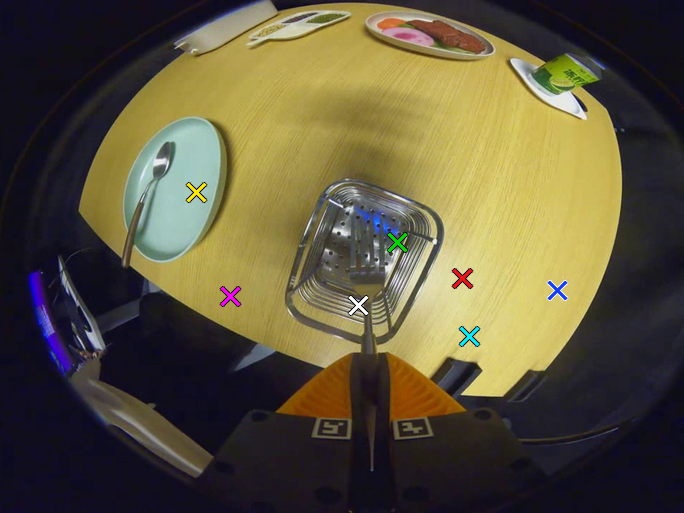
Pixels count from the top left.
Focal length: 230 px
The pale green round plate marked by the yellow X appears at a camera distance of 24.1cm.
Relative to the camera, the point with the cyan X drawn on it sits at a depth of 23.7cm.
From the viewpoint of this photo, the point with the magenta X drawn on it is 26.2cm away.
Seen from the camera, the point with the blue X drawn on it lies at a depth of 21.3cm.
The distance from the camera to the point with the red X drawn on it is 22.8cm.
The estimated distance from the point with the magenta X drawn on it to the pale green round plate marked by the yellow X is 15.5cm.
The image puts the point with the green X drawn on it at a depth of 21.7cm.
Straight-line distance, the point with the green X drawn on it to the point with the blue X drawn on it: 24.6cm.
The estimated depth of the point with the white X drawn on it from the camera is 23.5cm.
